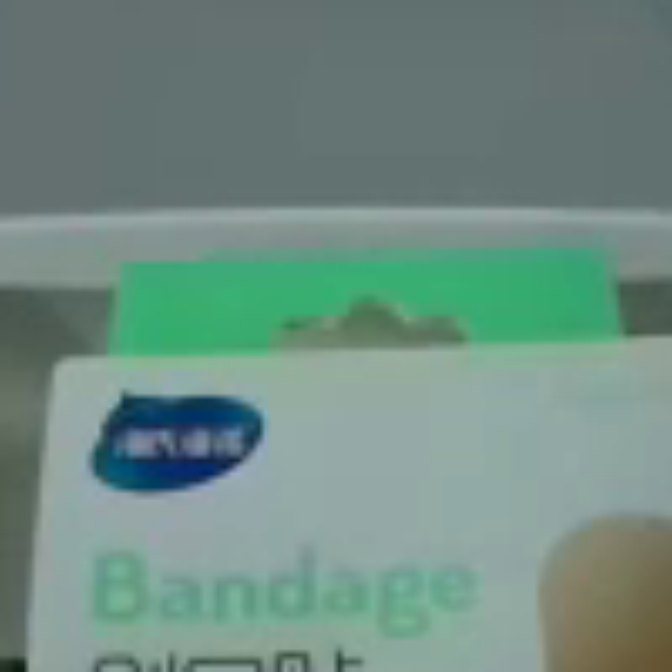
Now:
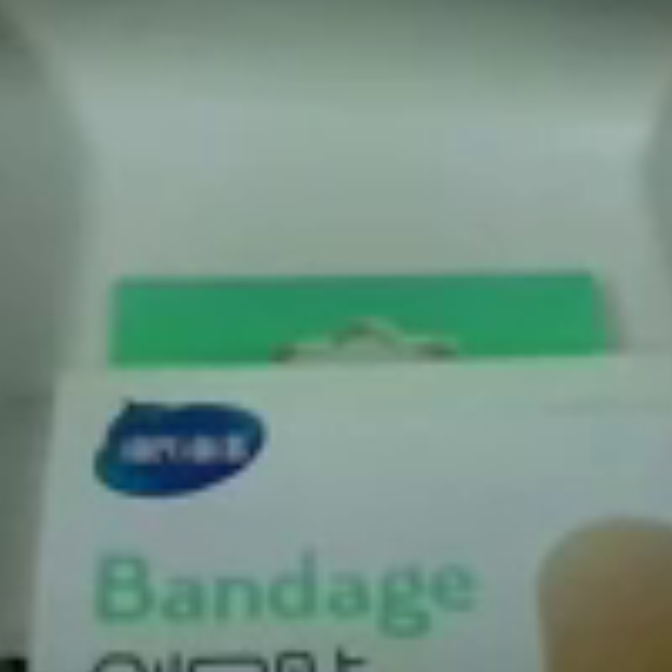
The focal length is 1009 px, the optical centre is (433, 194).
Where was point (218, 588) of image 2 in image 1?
moved
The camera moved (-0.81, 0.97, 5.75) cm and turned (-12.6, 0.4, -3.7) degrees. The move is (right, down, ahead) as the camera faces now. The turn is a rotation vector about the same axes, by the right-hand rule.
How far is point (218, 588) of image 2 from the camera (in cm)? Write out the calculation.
In image 1: it moved, so can't triangulate
Depth ≈ 9.9 cm
